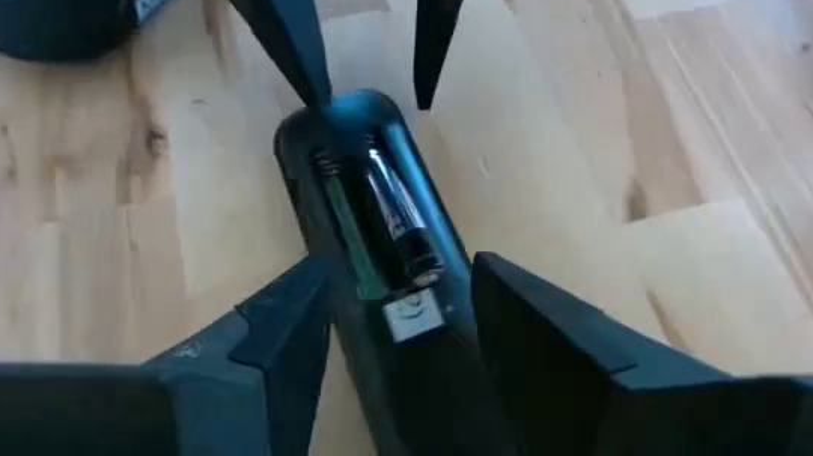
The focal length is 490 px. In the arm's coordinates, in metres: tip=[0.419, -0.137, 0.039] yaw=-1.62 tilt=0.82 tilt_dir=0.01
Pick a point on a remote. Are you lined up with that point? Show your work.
Remote: at (372, 240)
Where the gripper would land if lowered straight down: (404, 294)
Error right in the picture ≈ -0.008 m
Error up in the picture ≈ 0.015 m
Picture right, in the arm's axes = (cos(yaw), sin(yaw)) = (cos(-1.62), sin(-1.62)) = (-0.049, -0.999)
Picture up, in the arm's axes = (-sin(yaw), cos(yaw)) = (0.999, -0.049)
Move = error right × picture right + error up × picture up = -0.008 × (-0.049, -0.999) + 0.015 × (0.999, -0.049) = (0.015, 0.007) m
Target = tip + move = (0.419, -0.137) + (0.015, 0.007) = (0.434, -0.130) m
Distance to move = √(0.015² + 0.007²) = 0.017 m
Lined up (within 0.02 m)? 0.017 < 0.02, so yes
